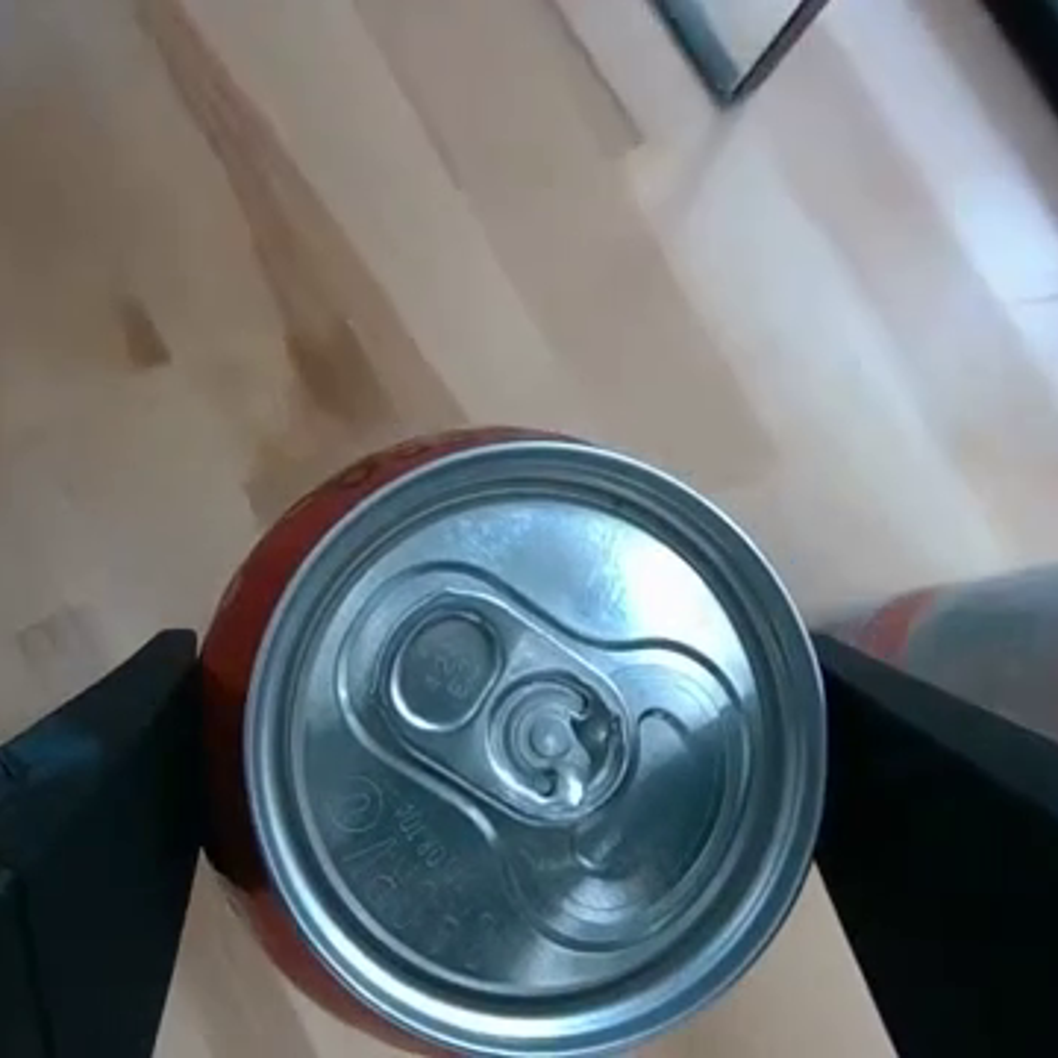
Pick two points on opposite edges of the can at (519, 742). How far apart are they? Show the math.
Physical size ≈ 5.8 cm
Endpoints: (214, 757), (822, 728)
Size in pixels = √((822 − 214)² + (757 − 728)²) = 609 px
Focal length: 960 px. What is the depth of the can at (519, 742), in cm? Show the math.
Depth = focal length × physical size ÷ size in pixels = 960 × 5.8 ÷ 609 = 9.1 cm
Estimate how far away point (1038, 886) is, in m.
0.07
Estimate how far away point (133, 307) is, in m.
0.24
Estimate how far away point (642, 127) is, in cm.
27.2
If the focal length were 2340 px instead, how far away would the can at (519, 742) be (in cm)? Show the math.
Depth = focal length × physical size ÷ size in pixels = 2340 × 5.8 ÷ 609 = 22.3 cm
